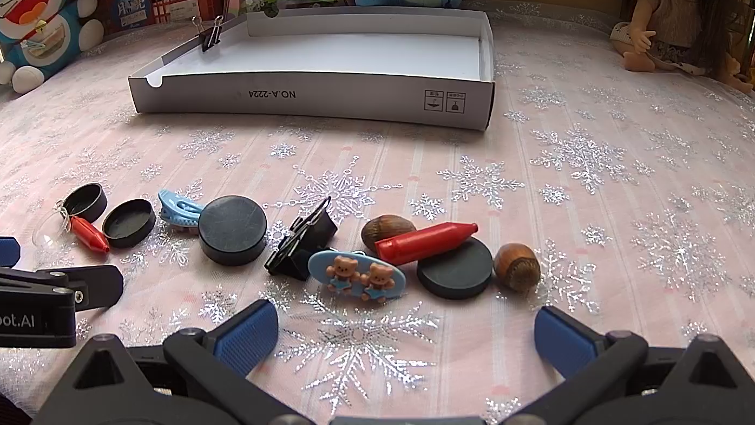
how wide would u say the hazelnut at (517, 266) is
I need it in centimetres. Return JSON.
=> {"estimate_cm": 2.2}
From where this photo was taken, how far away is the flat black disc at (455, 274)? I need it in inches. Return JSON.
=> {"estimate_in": 6.6}
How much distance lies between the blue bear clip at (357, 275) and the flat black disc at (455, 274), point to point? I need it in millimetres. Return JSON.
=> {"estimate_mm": 41}
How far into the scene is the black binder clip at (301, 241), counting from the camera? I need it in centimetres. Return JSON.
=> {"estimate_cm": 16.7}
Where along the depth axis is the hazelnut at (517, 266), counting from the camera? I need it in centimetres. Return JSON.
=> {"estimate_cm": 16.1}
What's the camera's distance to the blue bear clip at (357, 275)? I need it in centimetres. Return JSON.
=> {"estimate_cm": 15.9}
